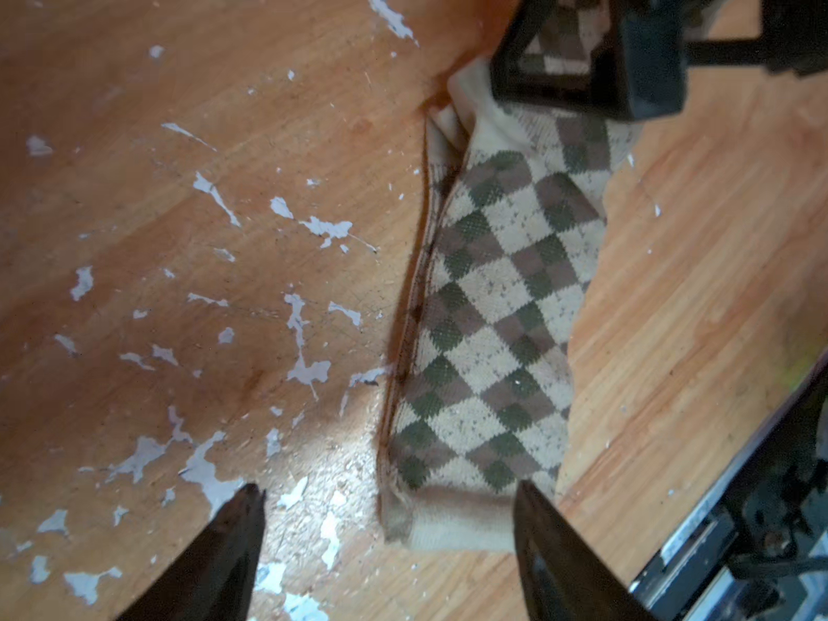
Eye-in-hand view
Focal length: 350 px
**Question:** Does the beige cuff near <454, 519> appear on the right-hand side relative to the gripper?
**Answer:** yes

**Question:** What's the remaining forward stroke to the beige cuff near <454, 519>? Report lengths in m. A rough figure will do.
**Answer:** 0.03 m

